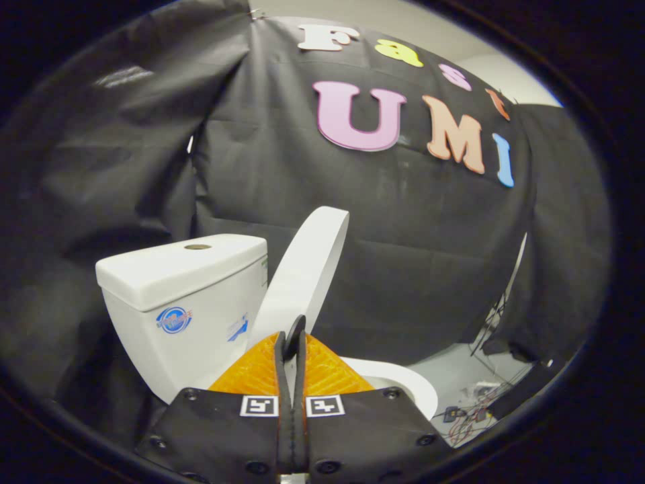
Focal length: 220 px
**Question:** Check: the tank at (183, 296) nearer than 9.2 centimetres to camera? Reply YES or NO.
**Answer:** NO.

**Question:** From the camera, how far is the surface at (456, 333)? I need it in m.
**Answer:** 0.837 metres.

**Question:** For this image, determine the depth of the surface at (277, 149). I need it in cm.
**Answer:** 61.8 centimetres.

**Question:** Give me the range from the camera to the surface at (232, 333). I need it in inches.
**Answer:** 12.1 inches.

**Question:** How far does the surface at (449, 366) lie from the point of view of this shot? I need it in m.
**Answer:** 0.828 metres.

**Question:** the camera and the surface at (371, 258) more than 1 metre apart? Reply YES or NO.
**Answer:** NO.

